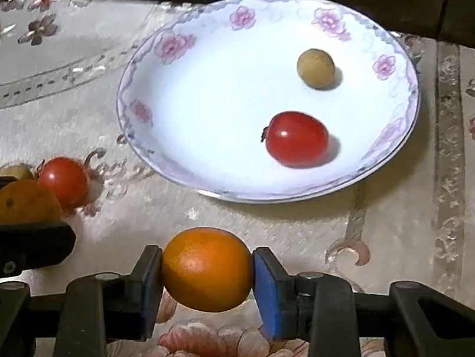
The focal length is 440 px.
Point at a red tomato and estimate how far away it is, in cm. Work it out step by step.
Pixel: (297, 141)
Opposite edges: (271, 120), (321, 158)
Size in pixels = √((321 - 271)² + (158 - 120)²) = 63 px
True size ≈ 3.3 cm
Distance from the camera = focal length · true size / size in pixels = 440 · 3.3 / 63 = 23.0 cm
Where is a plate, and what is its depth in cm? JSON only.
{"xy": [202, 87], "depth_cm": 29.1}
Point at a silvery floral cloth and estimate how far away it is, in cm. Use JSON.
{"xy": [468, 213], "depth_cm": 21.1}
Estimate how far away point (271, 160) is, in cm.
24.5
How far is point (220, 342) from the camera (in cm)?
19.0
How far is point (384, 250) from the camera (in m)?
0.21
